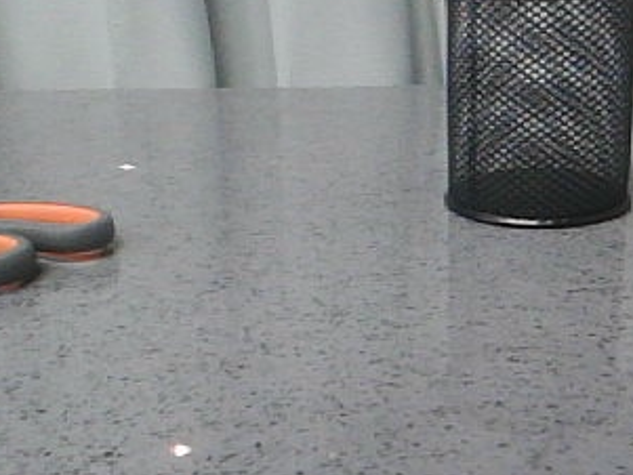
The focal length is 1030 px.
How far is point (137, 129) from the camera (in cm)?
71.1
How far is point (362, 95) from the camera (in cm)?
70.8
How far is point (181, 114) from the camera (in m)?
0.708
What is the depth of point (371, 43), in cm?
69.6
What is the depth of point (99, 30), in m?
0.729
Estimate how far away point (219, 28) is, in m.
0.735
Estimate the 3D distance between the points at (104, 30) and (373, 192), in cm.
22.0
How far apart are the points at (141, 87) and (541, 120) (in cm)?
39.0
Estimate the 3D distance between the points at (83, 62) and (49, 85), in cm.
2.9
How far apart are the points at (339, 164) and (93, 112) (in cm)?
18.6
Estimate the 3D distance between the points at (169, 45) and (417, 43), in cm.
17.5
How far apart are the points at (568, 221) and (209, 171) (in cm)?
37.8
